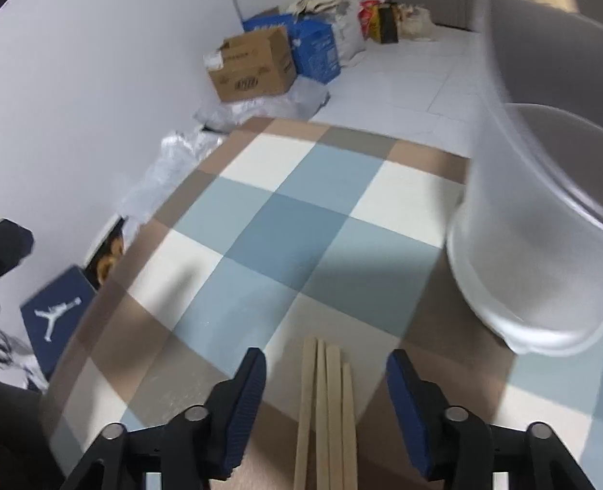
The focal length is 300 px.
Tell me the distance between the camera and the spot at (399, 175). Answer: 0.205 m
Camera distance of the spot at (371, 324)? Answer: 0.149 m
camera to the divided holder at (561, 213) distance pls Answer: 0.057 m
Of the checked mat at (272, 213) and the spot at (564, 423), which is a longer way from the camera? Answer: The checked mat at (272, 213)
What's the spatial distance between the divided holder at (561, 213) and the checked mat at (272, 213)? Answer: 0.177 m
